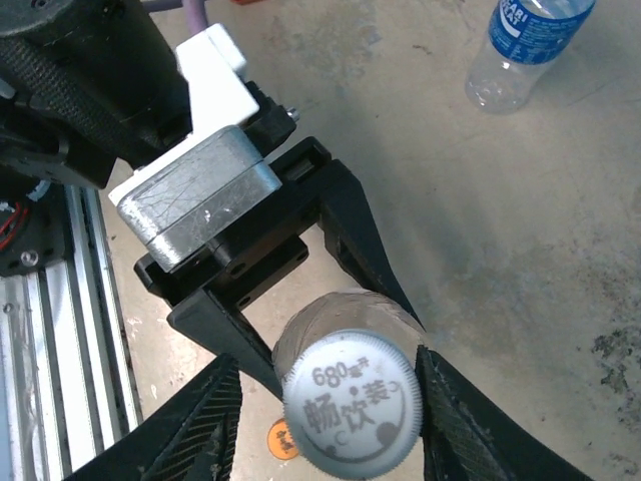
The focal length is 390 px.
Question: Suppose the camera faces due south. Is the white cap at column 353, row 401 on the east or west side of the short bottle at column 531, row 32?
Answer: east

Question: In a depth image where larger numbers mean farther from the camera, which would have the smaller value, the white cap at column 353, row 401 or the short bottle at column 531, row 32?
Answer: the white cap

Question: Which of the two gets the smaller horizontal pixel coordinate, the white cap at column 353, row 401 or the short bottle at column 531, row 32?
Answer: the white cap

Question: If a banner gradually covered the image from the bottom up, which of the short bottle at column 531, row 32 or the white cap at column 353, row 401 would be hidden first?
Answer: the white cap

